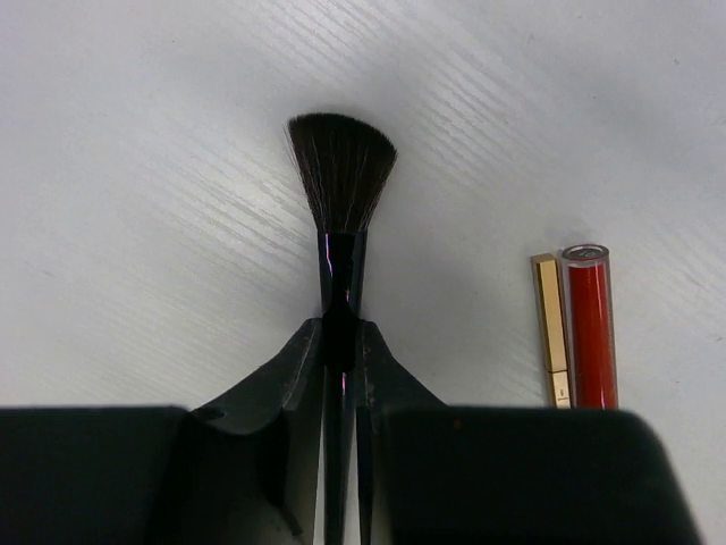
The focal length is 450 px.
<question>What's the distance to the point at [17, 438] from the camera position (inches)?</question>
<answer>The point at [17, 438] sits about 1.3 inches away.</answer>
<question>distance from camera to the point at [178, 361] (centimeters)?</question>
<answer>Around 15.5 centimeters.</answer>
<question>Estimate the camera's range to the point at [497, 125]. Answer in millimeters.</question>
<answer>The point at [497, 125] sits about 123 millimeters away.</answer>
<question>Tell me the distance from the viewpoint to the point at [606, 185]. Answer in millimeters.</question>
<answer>128 millimeters from the camera.</answer>
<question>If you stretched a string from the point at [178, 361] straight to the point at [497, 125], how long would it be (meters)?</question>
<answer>Close to 0.129 meters.</answer>
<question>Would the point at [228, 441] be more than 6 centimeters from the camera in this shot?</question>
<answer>no</answer>
